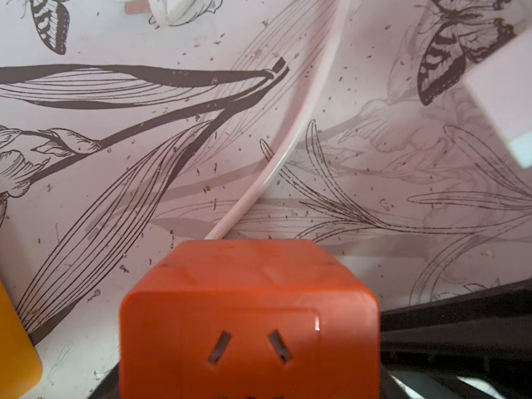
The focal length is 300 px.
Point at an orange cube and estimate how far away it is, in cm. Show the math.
Location: (250, 348)
Edges: (120, 352), (379, 352)
Apparent size = 379 - 120 = 259 px
Physical size ≈ 5.7 cm
Depth = focal length · physical size / apparent size = 300 · 5.7 / 259 = 6.6 cm
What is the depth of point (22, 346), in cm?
16.9
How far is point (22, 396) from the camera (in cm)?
17.3
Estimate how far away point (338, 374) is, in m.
0.067
